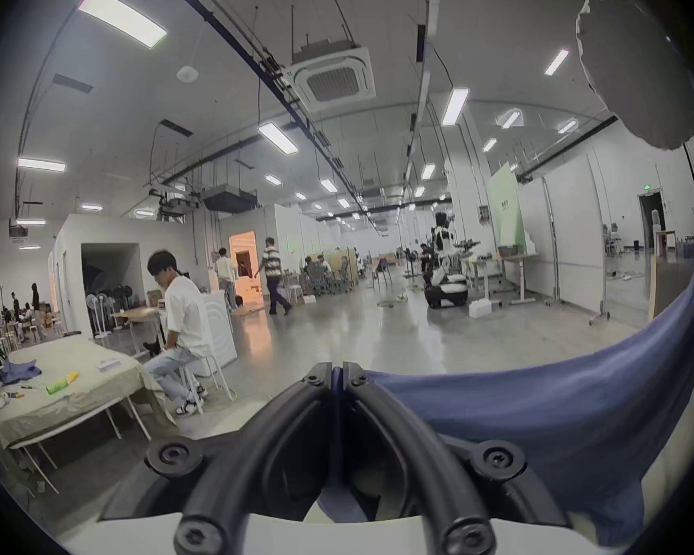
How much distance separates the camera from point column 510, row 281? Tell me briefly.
Measured from the camera, point column 510, row 281 is 405 cm away.
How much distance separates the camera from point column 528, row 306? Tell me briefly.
Measured from the camera, point column 528, row 306 is 258 cm away.
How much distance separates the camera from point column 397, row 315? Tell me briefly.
Measured from the camera, point column 397, row 315 is 359 cm away.
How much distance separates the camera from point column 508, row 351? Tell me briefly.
Measured from the camera, point column 508, row 351 is 169 cm away.
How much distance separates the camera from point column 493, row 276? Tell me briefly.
Measured from the camera, point column 493, row 276 is 489 cm away.
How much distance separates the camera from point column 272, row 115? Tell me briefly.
Measured from the camera, point column 272, row 115 is 476 cm away.
